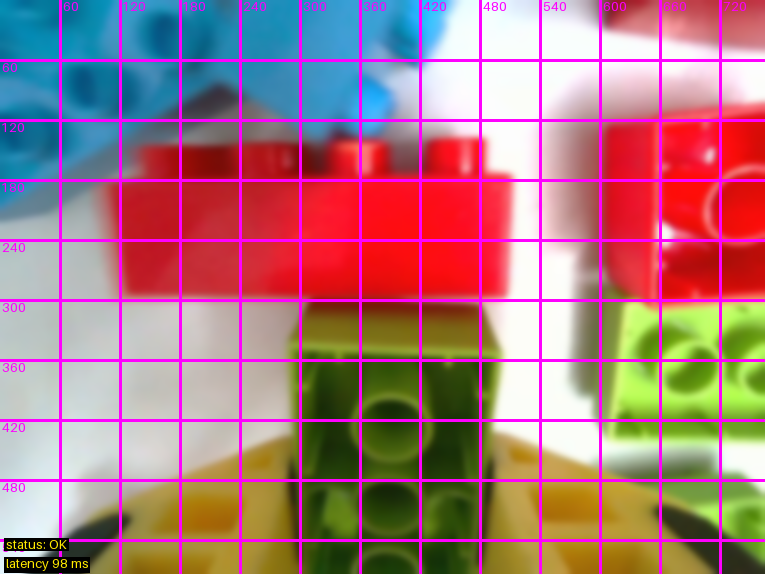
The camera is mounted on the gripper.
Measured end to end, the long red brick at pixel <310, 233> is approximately 6.2cm.
